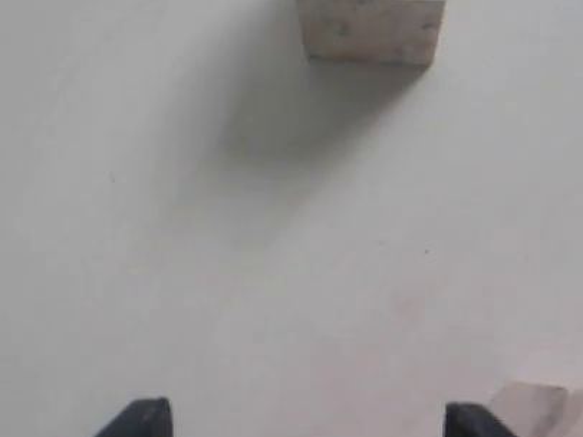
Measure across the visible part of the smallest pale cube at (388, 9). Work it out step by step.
True span ≈ 3.8 cm
Endpoints: (299, 9), (442, 9)
Span in pixels = 442 - 299 = 143 px
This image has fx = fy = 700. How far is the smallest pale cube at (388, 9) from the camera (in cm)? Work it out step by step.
Distance from the camera = focal length · true span / span in pixels = 700 · 3.8 / 143 = 18.6 cm
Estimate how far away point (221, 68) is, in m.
0.22
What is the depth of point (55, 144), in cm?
22.1
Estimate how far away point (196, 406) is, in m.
0.21
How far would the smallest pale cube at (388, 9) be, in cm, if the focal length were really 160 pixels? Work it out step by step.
Distance from the camera = focal length · true span / span in pixels = 160 · 3.8 / 143 = 4.3 cm
